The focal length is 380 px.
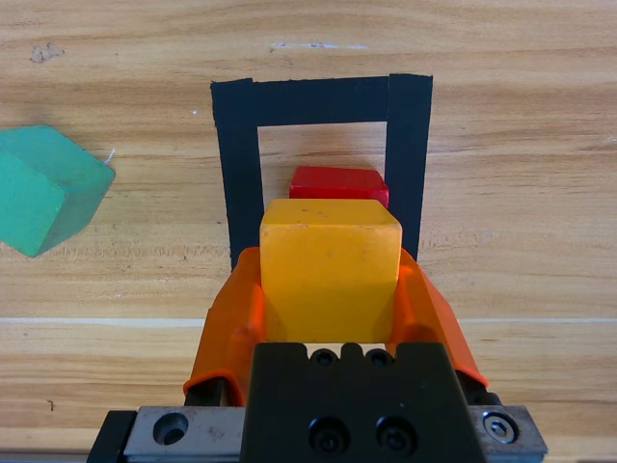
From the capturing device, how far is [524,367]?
0.751 feet

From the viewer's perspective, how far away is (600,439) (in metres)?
0.247

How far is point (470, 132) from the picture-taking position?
17.9 centimetres

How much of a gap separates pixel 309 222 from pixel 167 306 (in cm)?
14.8

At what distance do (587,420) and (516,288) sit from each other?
0.377ft

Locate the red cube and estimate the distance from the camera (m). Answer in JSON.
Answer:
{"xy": [338, 182], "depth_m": 0.159}

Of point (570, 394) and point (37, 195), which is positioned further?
point (570, 394)

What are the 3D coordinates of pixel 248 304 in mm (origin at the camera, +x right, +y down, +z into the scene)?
(-17, 18, 107)

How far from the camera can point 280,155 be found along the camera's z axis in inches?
7.39

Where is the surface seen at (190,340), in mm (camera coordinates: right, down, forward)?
(-73, 63, 233)

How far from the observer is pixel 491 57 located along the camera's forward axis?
167mm

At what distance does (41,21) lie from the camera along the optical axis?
0.558ft

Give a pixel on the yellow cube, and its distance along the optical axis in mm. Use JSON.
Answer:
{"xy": [330, 265], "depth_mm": 112}

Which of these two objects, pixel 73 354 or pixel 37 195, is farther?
pixel 73 354

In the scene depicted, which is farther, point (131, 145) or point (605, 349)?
point (605, 349)

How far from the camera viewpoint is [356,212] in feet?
0.396

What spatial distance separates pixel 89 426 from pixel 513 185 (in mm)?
312

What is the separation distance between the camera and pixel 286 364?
0.252 ft

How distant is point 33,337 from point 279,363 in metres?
0.235
